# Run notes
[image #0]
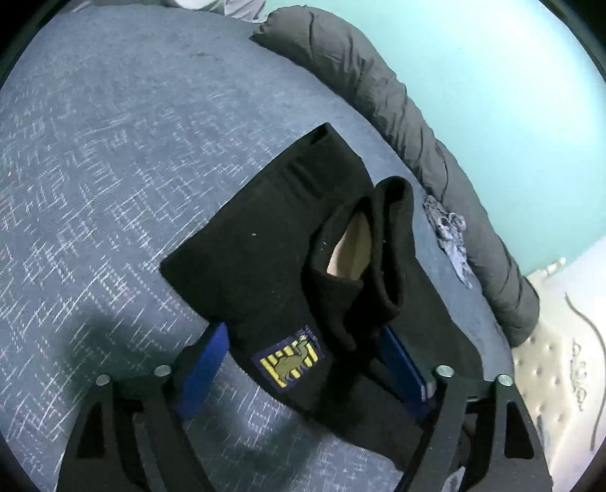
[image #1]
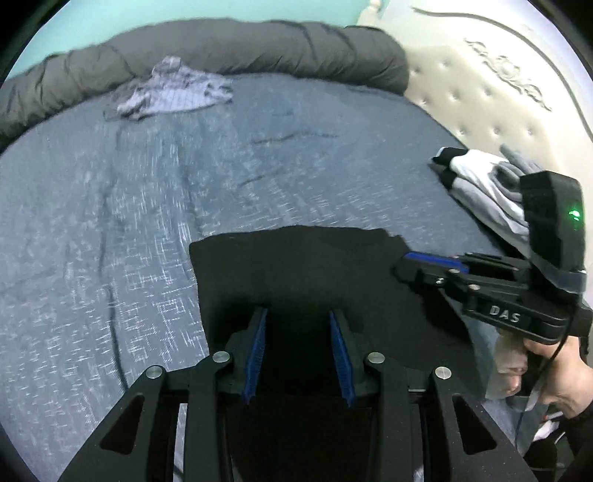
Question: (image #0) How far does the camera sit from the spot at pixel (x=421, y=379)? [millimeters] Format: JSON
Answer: {"estimate_mm": 66}

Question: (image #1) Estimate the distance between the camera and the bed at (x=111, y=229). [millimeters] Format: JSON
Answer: {"estimate_mm": 186}

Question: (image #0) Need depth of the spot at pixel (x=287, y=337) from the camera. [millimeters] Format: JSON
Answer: {"estimate_mm": 123}

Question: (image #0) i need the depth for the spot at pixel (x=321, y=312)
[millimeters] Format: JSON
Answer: {"estimate_mm": 135}

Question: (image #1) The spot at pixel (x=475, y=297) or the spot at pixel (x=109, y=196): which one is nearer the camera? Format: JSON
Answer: {"estimate": "spot at pixel (x=475, y=297)"}

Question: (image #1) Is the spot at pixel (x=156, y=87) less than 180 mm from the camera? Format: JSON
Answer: {"estimate": false}

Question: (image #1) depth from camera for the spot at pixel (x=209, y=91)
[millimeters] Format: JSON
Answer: {"estimate_mm": 372}

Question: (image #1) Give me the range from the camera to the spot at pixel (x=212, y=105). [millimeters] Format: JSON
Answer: {"estimate_mm": 362}

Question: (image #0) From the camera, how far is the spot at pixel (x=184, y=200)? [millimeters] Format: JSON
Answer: {"estimate_mm": 129}

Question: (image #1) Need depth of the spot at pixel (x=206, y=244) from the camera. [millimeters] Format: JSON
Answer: {"estimate_mm": 186}

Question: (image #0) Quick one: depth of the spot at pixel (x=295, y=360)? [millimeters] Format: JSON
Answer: {"estimate_mm": 124}

